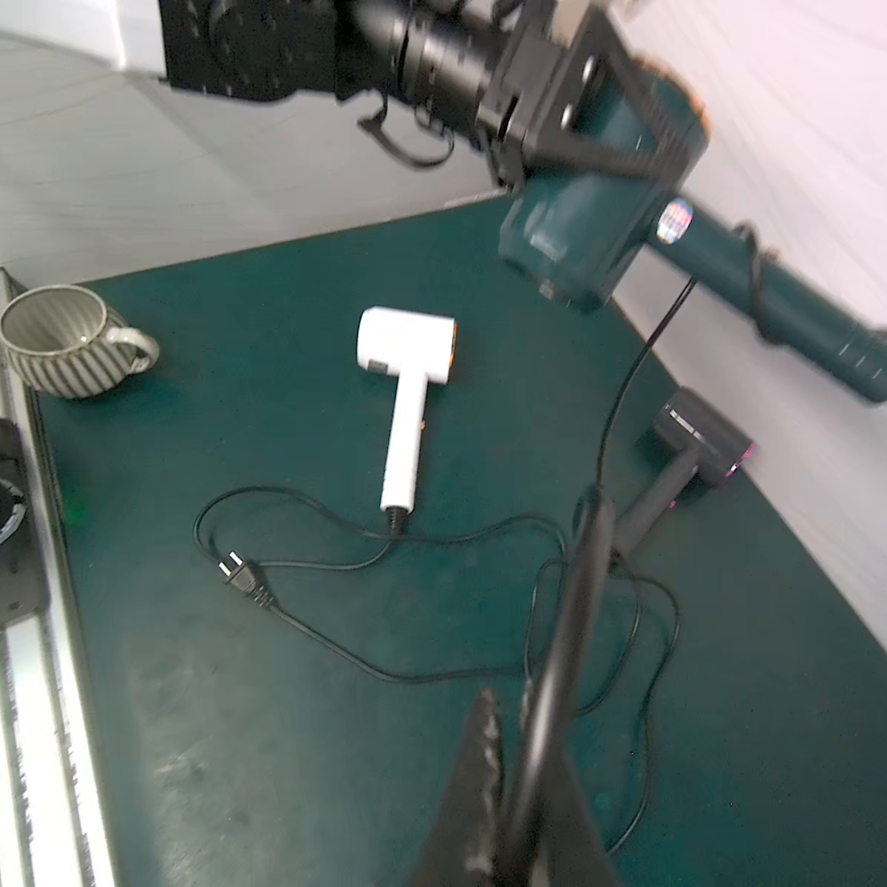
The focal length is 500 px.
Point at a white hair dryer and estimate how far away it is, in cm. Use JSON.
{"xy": [405, 353], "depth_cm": 59.2}
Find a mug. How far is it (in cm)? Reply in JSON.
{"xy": [68, 353], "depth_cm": 48.5}
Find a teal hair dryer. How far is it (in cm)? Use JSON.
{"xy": [597, 222], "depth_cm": 24.7}
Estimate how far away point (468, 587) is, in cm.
52.9
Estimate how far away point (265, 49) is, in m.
0.233
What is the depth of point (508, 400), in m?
0.666
